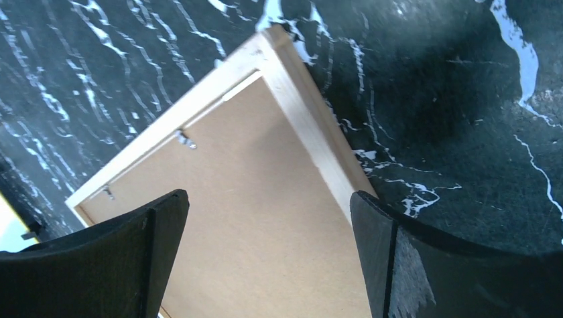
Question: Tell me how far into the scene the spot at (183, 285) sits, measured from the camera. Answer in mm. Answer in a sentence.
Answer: The distance from the camera to the spot at (183, 285) is 398 millimetres.

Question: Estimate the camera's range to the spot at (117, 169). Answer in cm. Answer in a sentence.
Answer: From where the picture was taken, the spot at (117, 169) is about 31.9 centimetres away.

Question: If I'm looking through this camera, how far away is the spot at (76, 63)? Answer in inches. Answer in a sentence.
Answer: Along the camera's viewing axis, the spot at (76, 63) is 10.9 inches out.

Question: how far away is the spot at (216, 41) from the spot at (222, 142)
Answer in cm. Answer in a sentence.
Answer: The segment joining the spot at (222, 142) and the spot at (216, 41) has a length of 7.3 centimetres.

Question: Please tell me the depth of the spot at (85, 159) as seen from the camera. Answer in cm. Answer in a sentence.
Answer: The depth of the spot at (85, 159) is 36.8 centimetres.

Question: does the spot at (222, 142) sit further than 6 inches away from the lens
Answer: yes

